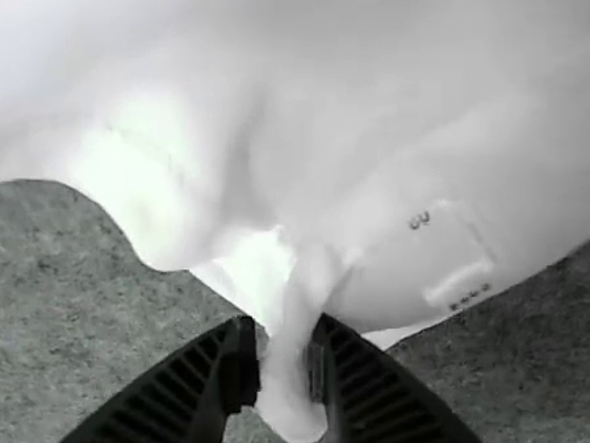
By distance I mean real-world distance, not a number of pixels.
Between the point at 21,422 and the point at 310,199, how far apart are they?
12.5 cm

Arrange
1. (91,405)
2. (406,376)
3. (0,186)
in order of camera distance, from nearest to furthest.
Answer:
(406,376) < (0,186) < (91,405)

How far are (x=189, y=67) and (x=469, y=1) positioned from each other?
0.177 feet

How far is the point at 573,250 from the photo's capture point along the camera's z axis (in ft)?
0.45

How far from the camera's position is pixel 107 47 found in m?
0.12

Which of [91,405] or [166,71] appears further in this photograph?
[91,405]

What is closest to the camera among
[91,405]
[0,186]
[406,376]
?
[406,376]

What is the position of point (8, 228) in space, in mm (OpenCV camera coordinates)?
(-70, 2, 144)

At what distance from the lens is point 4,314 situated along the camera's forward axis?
0.16 m

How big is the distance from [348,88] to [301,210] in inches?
1.14

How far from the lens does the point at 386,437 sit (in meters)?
0.09

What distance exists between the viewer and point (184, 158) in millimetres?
127

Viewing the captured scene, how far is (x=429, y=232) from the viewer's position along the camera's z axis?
128 millimetres

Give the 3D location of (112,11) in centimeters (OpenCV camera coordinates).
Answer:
(-3.4, -3.9, 11.3)

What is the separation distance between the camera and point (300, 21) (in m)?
0.11

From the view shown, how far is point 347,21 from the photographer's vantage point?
11.4 cm

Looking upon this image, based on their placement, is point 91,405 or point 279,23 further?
point 91,405

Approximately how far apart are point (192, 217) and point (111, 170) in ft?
0.07

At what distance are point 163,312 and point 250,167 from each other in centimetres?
5.5

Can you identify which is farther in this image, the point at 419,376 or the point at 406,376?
the point at 419,376

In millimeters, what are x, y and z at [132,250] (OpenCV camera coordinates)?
(-41, 7, 149)

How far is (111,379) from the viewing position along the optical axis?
0.577 ft
